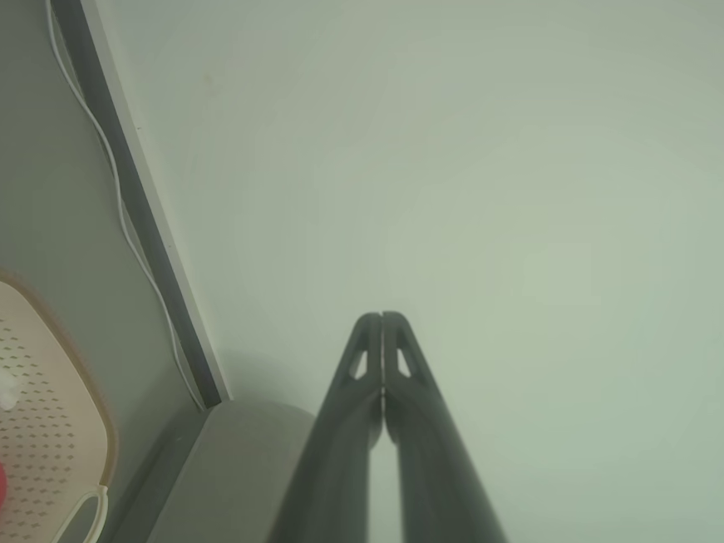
What is the depth value of the basket? Roughly is fine. Tell me briefly. If something is missing from the image, reply "NOT_FOUND".
47 centimeters or so.
